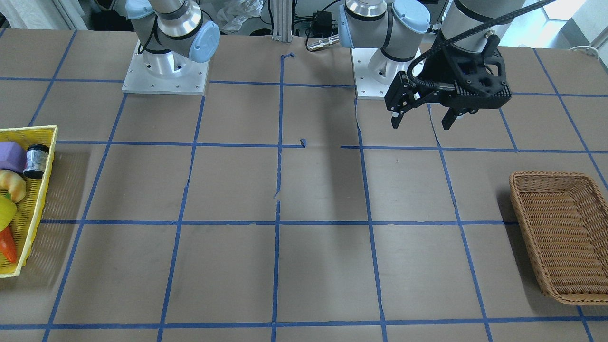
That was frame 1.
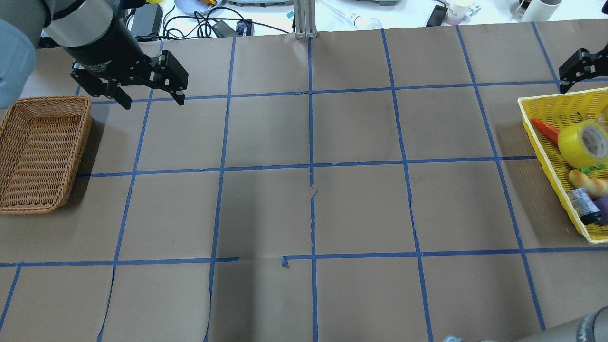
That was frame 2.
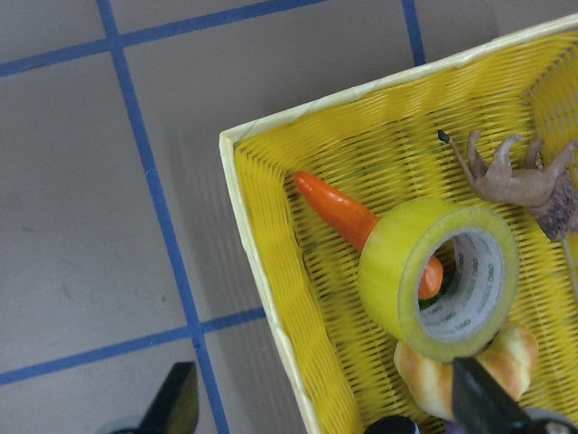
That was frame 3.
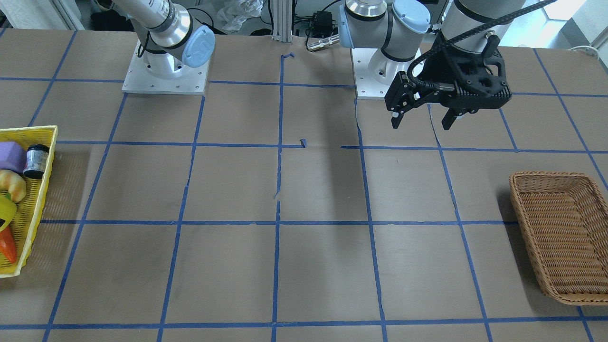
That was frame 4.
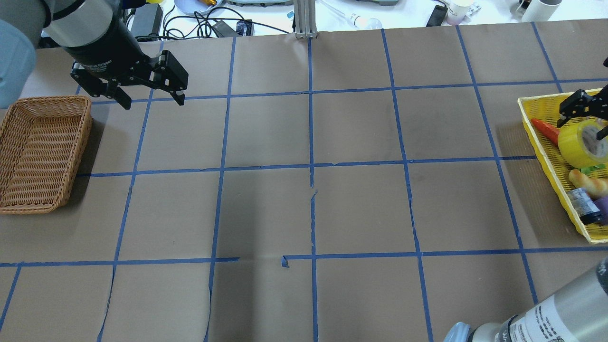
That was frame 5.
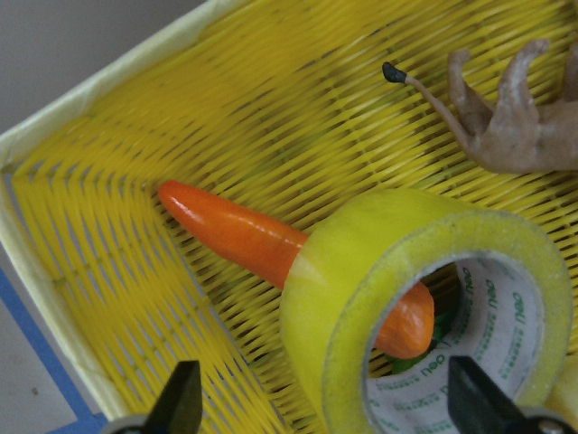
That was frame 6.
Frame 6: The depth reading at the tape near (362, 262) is 14.3 centimeters.
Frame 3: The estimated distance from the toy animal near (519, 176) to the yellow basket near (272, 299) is 21.2 centimeters.
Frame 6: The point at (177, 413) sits 11.7 centimeters from the camera.
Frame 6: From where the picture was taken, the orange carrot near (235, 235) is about 18.8 centimeters away.
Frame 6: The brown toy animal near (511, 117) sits 17.1 centimeters from the camera.
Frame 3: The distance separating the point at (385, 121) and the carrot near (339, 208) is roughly 8.1 centimeters.
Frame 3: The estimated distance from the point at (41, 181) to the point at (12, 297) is 10.0 centimeters.
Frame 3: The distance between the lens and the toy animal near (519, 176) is 32.5 centimeters.
